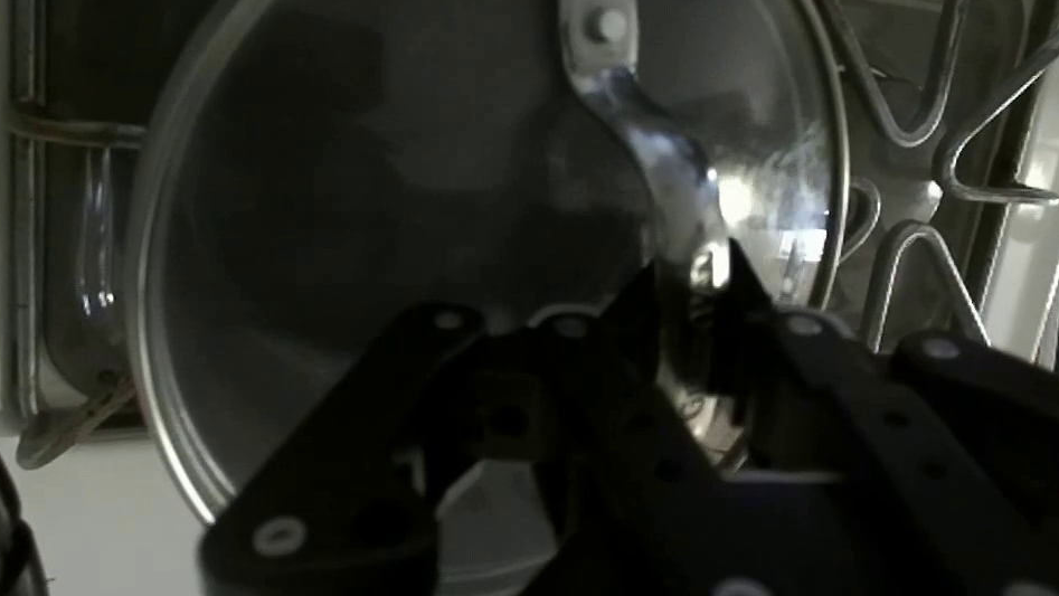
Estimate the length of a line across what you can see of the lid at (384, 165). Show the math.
True span: about 15.0 cm
Opposite edges: (132, 254), (814, 14)
Apparent span = sqrt((814 - 132)^2 + (254 - 14)^2) = 723 px
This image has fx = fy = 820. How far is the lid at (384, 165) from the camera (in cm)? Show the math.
Depth = focal length * true span / apparent span = 820 * 15.0 / 723 = 17.0 cm
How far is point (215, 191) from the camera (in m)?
0.149
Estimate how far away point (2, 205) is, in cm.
25.3
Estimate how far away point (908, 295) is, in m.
0.396
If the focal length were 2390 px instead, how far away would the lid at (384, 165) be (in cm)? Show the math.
Depth = focal length * true span / apparent span = 2390 * 15.0 / 723 = 49.6 cm
